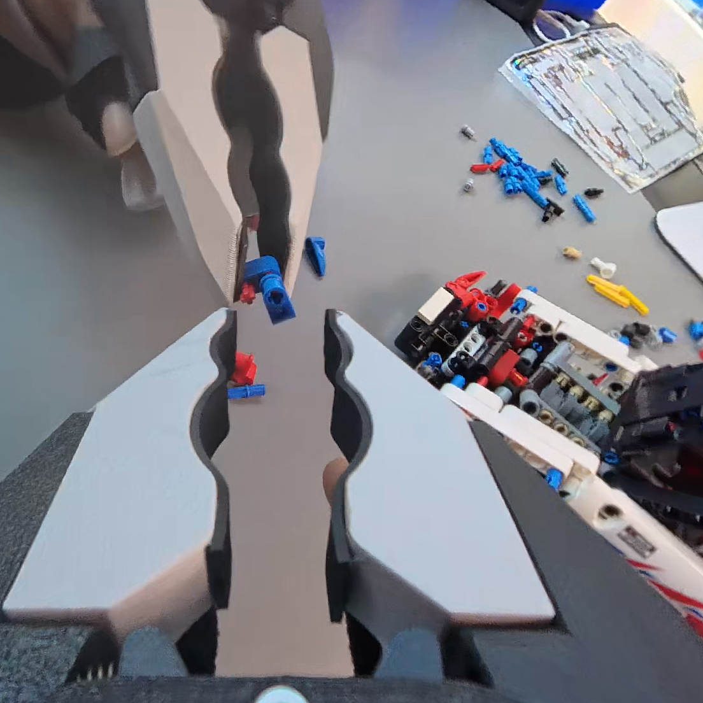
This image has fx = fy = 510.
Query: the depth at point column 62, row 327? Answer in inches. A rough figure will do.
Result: Maybe 8 inches.
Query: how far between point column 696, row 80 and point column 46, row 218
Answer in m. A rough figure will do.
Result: ~4.03 metres
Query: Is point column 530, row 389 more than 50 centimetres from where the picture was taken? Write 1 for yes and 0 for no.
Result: 0
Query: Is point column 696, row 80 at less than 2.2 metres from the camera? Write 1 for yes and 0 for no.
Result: 0
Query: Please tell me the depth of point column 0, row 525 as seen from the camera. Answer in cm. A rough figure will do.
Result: The camera is 7 centimetres from point column 0, row 525.
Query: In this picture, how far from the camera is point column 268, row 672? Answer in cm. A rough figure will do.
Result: 16 centimetres, roughly.
